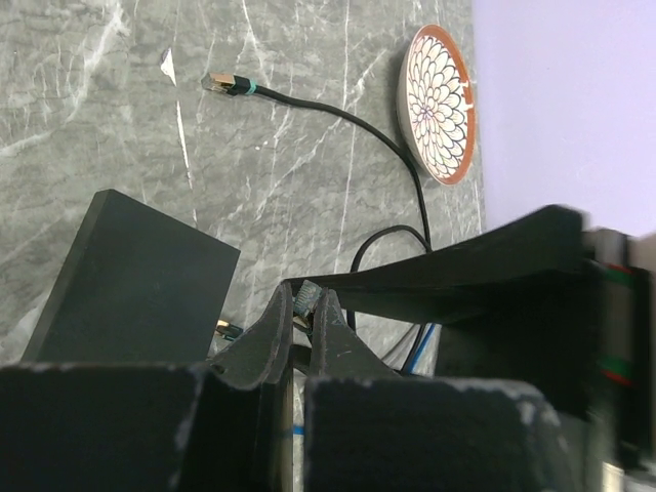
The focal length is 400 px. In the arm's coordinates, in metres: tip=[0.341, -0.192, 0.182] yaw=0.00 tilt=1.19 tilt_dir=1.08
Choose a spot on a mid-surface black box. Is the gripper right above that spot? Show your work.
Mid-surface black box: at (139, 291)
Where the gripper would land: (139, 288)
Gap right in the picture ≈ 0.000 m
Gap up in the picture ≈ -0.003 m
Picture right, in the arm's axes = (cos(yaw), sin(yaw)) = (cos(0.00), sin(0.00)) = (1.000, 0.000)
Picture up, in the arm's axes = (-sin(yaw), cos(yaw)) = (0.000, 1.000)
Move = gap right × picture right + gap up × picture up = 0.000 × (1.000, 0.000) + (-0.003) × (0.000, 1.000) = (0.000, -0.003) m
Goal = tip + move = (0.341, -0.192) + (0.000, -0.003) = (0.341, -0.195) m
Distance to move = √(0.000² + (-0.003)²) = 0.003 m
Lined up (within 0.02 m)? 0.003 < 0.02, so yes
